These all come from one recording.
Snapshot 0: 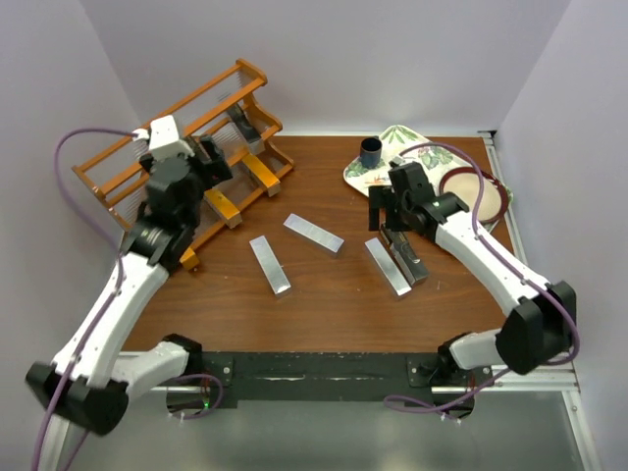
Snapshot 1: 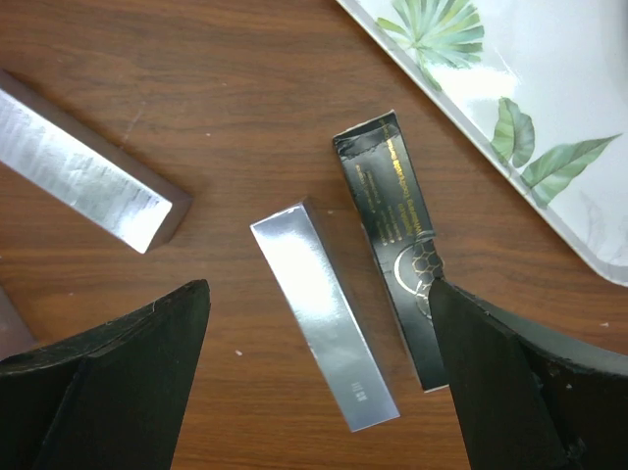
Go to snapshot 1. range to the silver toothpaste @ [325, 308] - 260mm
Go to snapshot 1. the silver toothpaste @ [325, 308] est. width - 37mm
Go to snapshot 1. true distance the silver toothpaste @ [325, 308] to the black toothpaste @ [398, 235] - 69mm
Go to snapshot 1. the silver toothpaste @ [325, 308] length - 167mm
